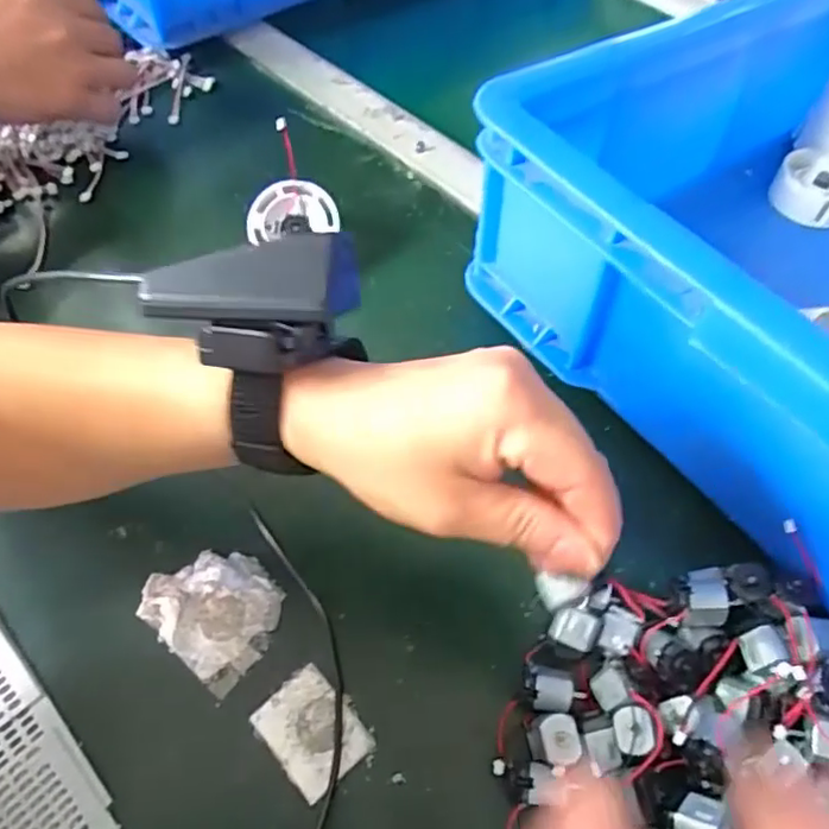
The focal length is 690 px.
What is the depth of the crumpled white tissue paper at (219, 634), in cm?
33.2
